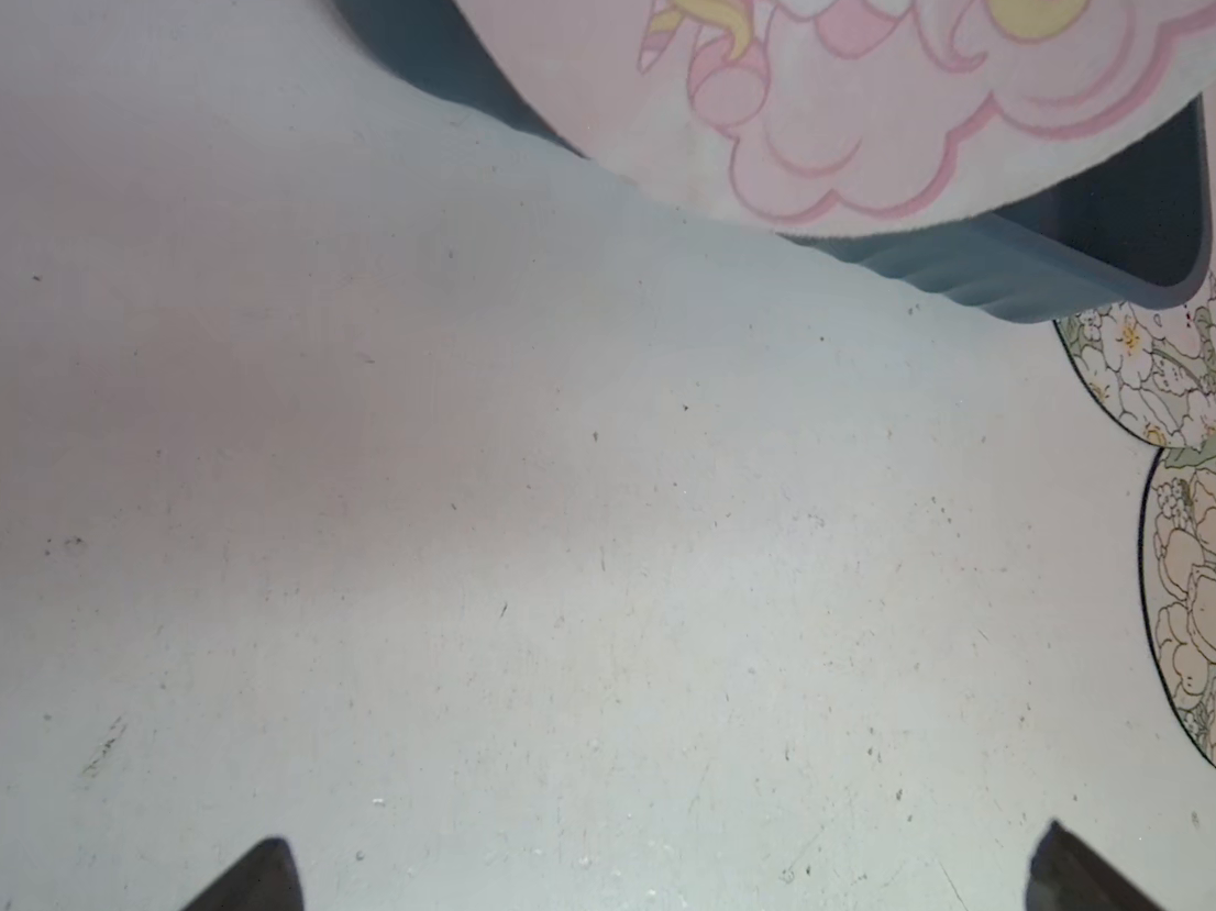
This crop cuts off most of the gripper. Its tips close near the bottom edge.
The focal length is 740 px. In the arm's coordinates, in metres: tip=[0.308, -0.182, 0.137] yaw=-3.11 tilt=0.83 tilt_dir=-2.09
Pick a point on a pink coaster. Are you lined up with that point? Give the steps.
Pink coaster: pixel (846, 22)
Going straight down, the gripper lands at: (429, 751)
Offset right in the image ≈ 0.045 m
Offset up in the image ≈ 0.142 m
Image right, in the arm's axes = (cos(yaw), sin(yaw)) = (cos(-3.11), sin(-3.11)) = (-1.000, -0.032)
Image up, in the arm's axes = (-sin(yaw), cos(yaw)) = (0.032, -1.000)
Move = offset right × image right + offset up × image up = 0.045 × (-1.000, -0.032) + 0.142 × (0.032, -1.000) = (-0.040, -0.143) m
Goal = tip + move = (0.308, -0.182) + (-0.040, -0.143) = (0.268, -0.325) m
Length of the move = √((-0.040)² + (-0.143)²) = 0.148 m
Lined up (within 0.02 m)? 0.148 ≥ 0.02, so no
